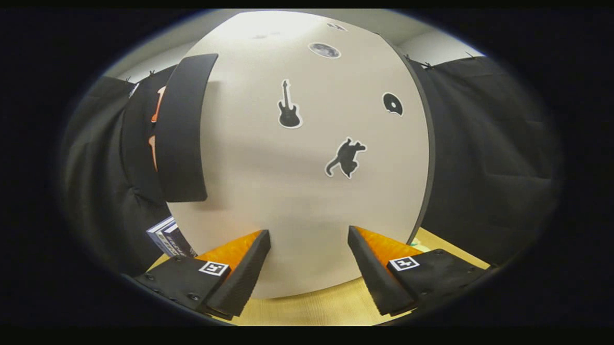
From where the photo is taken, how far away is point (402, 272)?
0.209ft

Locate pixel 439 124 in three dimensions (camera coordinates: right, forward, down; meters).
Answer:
(0.803, 0.759, -0.334)

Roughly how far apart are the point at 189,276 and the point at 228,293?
0.024 metres

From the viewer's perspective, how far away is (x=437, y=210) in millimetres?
807

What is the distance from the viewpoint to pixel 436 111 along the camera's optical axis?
754 millimetres

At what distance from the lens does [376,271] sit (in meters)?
0.078

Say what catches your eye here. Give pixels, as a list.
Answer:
- desk (312, 308)

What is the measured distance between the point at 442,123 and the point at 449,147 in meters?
0.172

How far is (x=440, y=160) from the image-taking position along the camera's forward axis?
78.3cm

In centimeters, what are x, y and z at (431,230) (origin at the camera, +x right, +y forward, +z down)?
(81.0, 82.1, 42.4)

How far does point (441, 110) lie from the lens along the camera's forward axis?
0.739 metres

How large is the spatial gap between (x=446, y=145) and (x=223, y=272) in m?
1.152

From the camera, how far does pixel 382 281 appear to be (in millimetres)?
67

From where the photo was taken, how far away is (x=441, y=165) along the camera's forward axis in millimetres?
782
